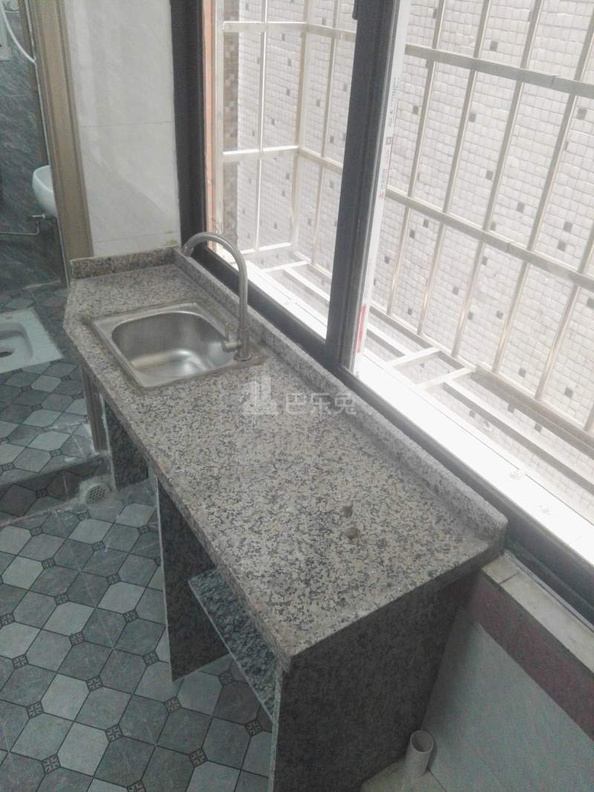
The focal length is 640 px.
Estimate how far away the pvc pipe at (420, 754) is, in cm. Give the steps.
Opposite edges: (425, 730), (412, 779)
Real size: about 11.1 cm
Apparent size = sqrt((425 - 412)^2 + (779 - 730)^2) = 51 px
Depth = focal length * real size / apparent size = 640 * 11.1 / 51 = 139.3 cm
